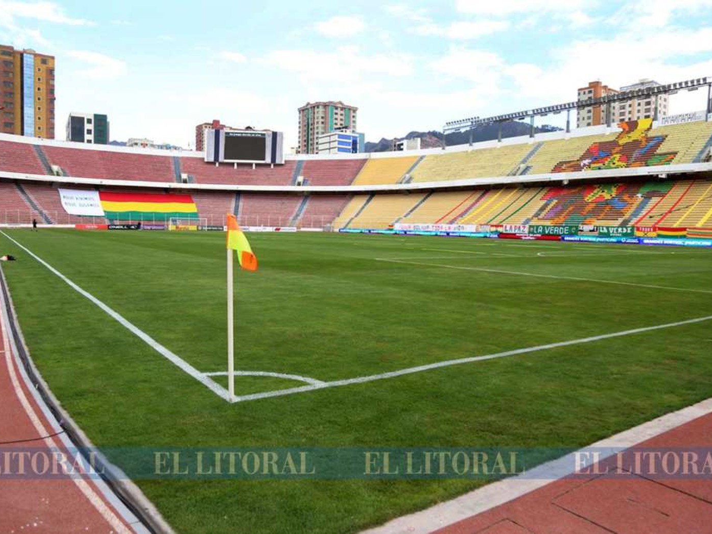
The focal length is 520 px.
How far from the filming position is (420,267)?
66.3ft

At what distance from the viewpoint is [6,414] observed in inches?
190

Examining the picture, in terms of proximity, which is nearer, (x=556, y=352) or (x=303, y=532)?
(x=303, y=532)

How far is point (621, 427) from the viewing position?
482cm

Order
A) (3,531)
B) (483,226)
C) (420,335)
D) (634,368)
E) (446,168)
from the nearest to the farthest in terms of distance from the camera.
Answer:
(3,531), (634,368), (420,335), (483,226), (446,168)

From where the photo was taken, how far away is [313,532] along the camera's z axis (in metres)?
3.05

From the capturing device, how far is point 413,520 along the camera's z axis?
10.6 feet

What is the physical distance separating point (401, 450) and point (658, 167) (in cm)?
5697

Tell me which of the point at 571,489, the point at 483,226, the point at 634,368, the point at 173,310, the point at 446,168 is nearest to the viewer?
the point at 571,489

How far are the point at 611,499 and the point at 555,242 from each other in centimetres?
4487

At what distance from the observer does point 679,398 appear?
5.65 m

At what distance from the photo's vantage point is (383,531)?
3.10 meters

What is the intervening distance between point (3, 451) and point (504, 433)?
13.6 feet

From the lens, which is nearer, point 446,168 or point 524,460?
point 524,460

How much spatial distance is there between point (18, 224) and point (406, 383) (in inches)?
2769

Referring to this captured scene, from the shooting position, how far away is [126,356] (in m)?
6.79

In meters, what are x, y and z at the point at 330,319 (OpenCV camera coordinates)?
(-0.48, 0.96, 9.60)

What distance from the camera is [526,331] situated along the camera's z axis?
895 cm

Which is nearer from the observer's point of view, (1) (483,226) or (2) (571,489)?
(2) (571,489)

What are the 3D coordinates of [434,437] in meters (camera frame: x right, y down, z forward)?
(0.67, 1.46, 4.48)

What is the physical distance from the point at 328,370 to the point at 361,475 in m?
2.61

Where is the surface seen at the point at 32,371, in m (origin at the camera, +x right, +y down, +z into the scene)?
(-3.84, 1.24, 6.03)

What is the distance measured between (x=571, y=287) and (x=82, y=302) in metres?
12.7
